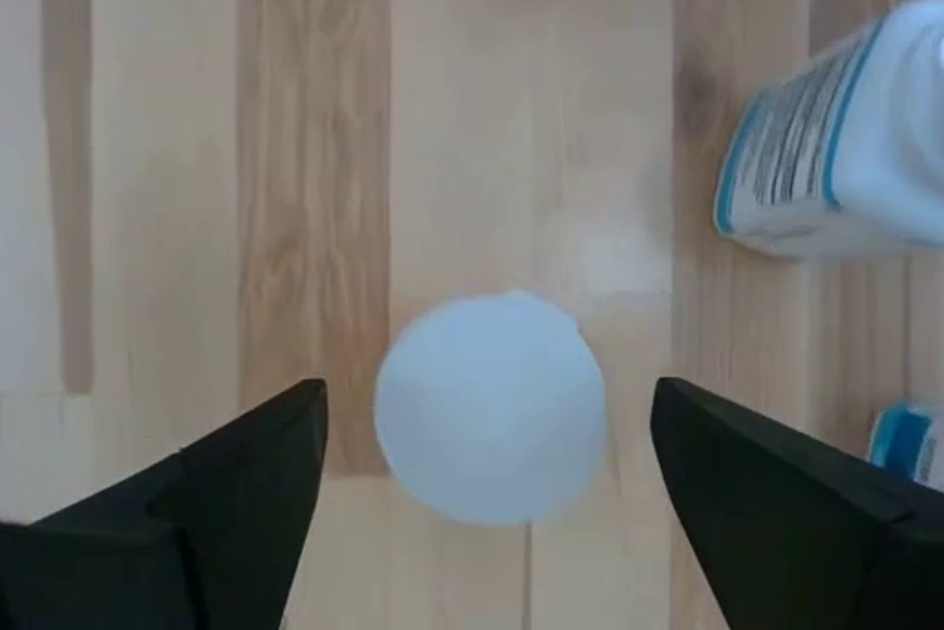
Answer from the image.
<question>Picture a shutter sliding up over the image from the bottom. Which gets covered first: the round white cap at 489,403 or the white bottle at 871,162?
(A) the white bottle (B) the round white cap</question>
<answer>(B)</answer>
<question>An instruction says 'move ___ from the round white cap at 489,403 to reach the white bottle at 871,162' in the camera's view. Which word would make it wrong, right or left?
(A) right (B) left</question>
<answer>(B)</answer>
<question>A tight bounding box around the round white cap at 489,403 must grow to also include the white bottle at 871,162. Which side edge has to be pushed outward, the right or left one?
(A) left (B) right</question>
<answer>(B)</answer>
